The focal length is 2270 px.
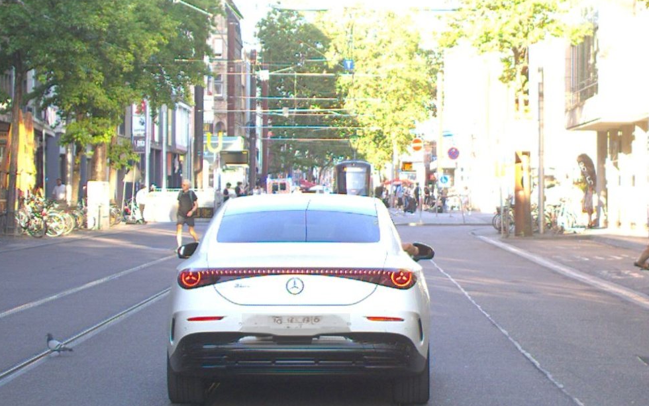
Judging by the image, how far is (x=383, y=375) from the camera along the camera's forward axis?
1464 centimetres

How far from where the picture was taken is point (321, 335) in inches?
573

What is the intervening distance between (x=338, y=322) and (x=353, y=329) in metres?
0.14

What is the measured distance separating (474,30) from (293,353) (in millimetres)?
60497

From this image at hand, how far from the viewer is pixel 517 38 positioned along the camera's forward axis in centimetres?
7281

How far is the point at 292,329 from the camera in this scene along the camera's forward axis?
47.8 feet

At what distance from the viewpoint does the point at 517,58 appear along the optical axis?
75077 millimetres

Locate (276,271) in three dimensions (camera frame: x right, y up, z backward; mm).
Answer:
(-312, -442, -14664)

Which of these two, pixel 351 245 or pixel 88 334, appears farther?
pixel 88 334

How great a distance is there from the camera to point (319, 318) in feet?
47.8

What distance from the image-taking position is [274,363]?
14.6m

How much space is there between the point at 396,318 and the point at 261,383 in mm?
968

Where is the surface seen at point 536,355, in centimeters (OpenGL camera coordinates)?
(197, -141, -2104)

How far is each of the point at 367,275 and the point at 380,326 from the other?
1.33 ft

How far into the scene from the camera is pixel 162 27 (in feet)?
247

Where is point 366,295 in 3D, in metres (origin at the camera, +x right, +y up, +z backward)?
(0.27, -0.59, -14.61)

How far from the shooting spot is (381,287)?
14.7 m

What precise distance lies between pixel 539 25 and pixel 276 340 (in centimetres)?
6146

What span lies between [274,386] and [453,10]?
60717mm
